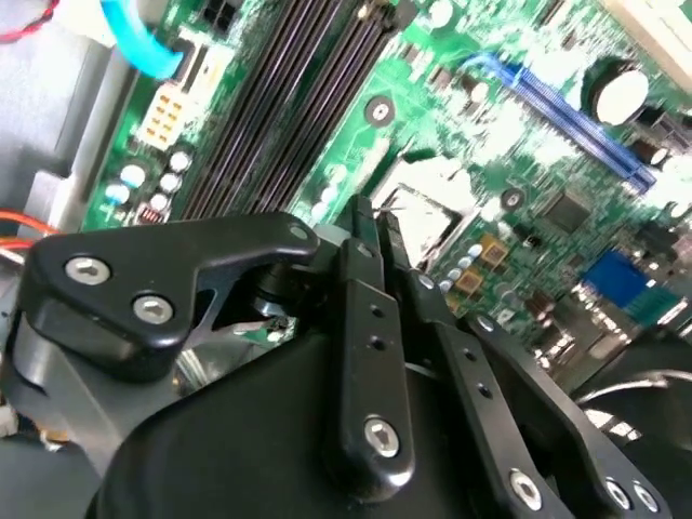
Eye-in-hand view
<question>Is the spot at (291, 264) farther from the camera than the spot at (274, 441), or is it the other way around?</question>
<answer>spot at (291, 264)</answer>
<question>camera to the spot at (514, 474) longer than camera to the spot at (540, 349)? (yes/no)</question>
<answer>No.</answer>
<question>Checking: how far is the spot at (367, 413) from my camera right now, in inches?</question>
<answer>2.6</answer>
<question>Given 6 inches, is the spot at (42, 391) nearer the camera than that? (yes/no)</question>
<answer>Yes.</answer>
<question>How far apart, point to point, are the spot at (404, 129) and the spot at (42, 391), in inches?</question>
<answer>5.5</answer>
